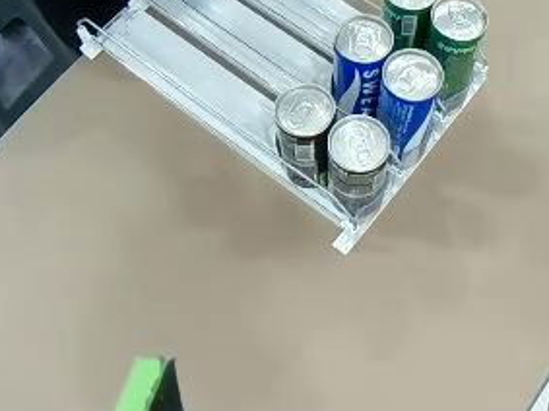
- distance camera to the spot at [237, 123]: 71.6 centimeters.
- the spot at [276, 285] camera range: 65.6 centimeters.
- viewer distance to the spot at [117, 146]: 72.1 centimeters.
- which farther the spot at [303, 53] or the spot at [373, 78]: The spot at [303, 53].
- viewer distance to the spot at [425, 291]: 64.3 centimeters.
